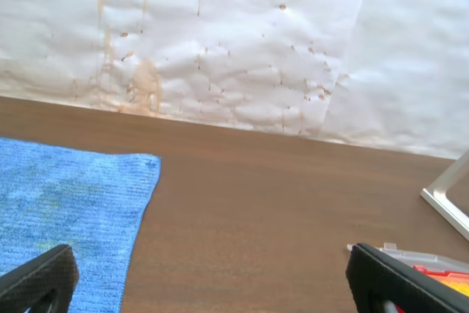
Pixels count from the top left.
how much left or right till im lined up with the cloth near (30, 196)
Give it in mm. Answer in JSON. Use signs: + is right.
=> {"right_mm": -233}
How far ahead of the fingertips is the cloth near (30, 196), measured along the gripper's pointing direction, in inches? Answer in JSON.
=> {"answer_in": 8.2}
